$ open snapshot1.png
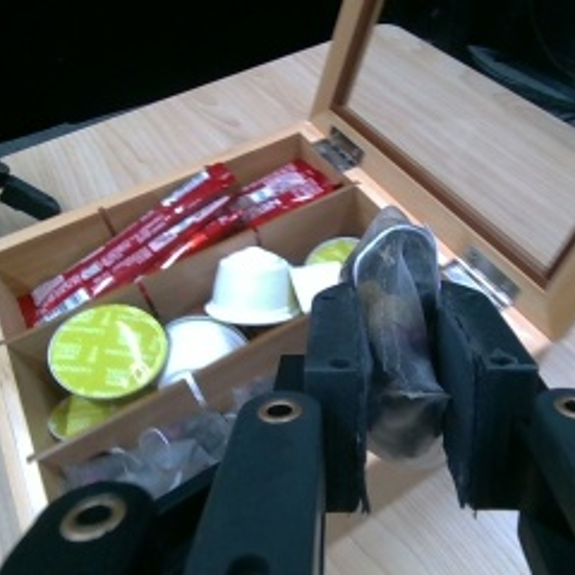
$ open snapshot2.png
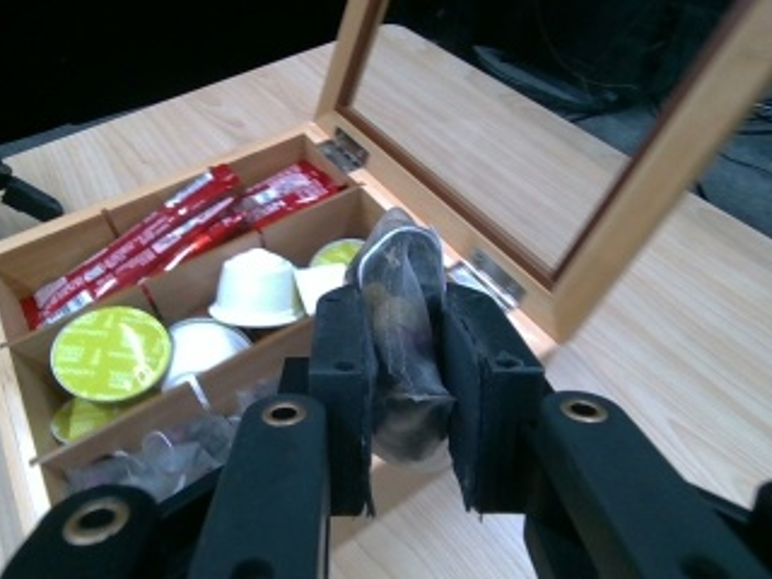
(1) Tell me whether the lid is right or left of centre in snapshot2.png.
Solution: left
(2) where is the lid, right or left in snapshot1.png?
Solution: left
